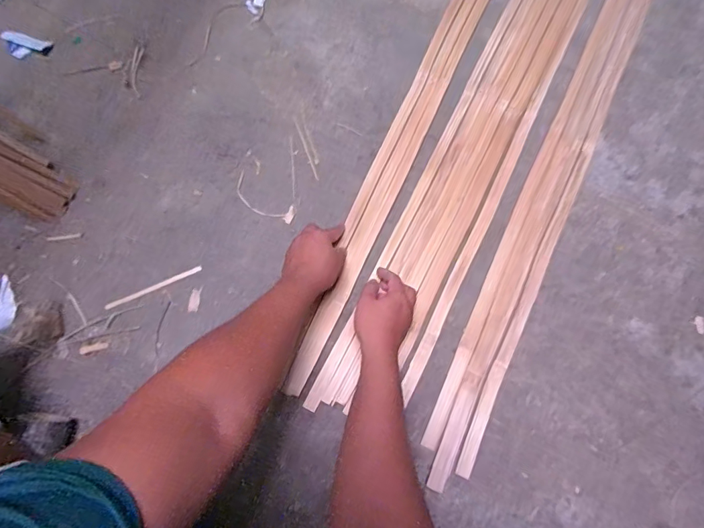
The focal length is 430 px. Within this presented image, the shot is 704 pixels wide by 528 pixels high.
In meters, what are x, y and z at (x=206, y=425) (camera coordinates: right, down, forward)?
(-0.108, 0.120, 0.321)

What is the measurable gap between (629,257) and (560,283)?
13.3 cm

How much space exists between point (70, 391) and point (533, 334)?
27.32 inches

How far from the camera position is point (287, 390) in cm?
62.9

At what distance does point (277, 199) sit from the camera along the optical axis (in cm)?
72.2

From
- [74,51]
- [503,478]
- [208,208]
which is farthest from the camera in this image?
[74,51]

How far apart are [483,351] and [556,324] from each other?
0.13 meters

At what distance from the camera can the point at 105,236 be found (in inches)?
27.45

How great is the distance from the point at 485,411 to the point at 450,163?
404 mm

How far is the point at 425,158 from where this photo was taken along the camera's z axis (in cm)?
74.2

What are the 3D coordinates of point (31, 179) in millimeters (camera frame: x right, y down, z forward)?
(-511, -134, 691)

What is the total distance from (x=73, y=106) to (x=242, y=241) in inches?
15.48

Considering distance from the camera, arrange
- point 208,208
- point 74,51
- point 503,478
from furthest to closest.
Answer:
point 74,51, point 208,208, point 503,478

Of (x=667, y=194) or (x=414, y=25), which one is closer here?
(x=667, y=194)

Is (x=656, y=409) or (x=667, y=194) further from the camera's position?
(x=667, y=194)

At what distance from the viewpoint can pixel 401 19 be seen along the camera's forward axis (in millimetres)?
827

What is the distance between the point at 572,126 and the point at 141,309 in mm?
792

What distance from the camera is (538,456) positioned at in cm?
62.8

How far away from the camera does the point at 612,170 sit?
753 millimetres

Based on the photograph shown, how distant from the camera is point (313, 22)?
818 mm

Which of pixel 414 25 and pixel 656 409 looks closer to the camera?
pixel 656 409

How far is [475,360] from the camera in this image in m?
0.65

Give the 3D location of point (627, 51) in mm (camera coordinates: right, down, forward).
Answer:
(519, -401, 815)
